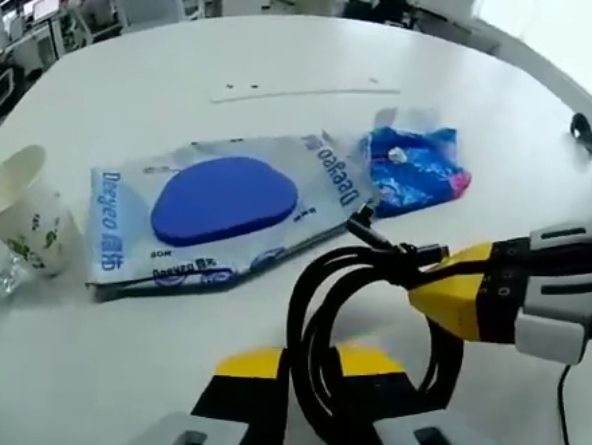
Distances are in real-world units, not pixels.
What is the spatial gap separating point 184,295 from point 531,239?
207mm

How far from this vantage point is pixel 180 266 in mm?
168

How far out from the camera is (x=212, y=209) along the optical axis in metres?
0.197

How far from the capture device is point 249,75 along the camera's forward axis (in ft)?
1.245

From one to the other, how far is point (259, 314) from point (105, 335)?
106 millimetres

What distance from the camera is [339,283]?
0.472 feet

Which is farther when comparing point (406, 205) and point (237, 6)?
point (237, 6)

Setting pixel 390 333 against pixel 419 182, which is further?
pixel 419 182

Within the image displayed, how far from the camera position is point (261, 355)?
9.5 cm

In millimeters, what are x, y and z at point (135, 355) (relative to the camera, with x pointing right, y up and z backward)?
(-98, -81, -139)

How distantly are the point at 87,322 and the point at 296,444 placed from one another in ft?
0.503

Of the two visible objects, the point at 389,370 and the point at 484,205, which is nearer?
the point at 389,370

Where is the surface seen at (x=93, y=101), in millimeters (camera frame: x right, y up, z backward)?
(-312, 188, -324)

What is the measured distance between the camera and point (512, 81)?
75.7cm

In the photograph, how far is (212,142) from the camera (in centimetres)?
24.2

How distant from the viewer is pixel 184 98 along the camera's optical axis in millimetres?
324

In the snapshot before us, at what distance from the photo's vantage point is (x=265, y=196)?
0.690 feet

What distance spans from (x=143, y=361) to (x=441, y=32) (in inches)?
107.27

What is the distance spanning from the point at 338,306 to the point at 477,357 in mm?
123

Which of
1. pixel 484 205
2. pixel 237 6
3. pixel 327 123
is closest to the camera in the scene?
pixel 484 205

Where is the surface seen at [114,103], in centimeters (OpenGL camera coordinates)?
(-25.8, 17.0, -31.7)

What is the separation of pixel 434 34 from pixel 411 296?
2681 millimetres

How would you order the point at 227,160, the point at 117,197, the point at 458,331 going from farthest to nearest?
the point at 227,160 → the point at 117,197 → the point at 458,331
